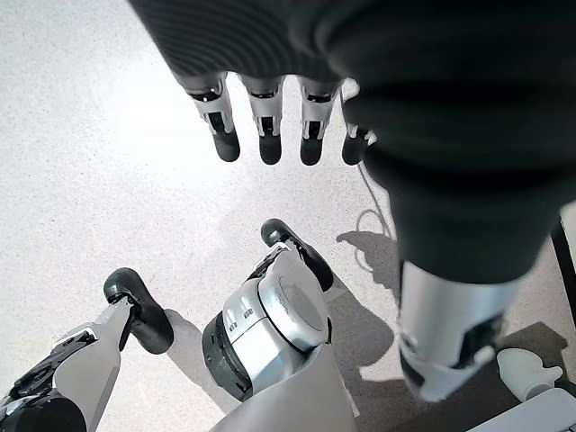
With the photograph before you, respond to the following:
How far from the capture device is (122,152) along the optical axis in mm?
596

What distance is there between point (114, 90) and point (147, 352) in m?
0.57

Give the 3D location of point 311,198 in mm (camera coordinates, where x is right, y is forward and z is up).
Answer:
(62, 588, 86)

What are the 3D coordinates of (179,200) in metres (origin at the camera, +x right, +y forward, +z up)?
(-0.222, 0.599, 0.083)

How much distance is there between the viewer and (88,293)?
61.8cm

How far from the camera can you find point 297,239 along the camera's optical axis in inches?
22.99

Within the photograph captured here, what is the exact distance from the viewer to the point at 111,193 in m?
0.60

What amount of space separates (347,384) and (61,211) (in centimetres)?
73.4

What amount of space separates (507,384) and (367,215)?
19.16 inches

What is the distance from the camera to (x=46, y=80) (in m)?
0.59

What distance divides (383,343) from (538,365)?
1.093 ft

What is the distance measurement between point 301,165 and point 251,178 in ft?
0.36

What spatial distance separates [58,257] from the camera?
61.3 centimetres

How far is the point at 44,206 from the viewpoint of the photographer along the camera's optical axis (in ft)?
1.99

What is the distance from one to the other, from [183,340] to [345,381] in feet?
1.23

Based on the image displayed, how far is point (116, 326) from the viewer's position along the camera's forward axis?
457 mm

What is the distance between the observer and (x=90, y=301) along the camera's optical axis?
0.62 meters

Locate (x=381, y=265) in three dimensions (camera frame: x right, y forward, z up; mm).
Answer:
(213, 600, -59)
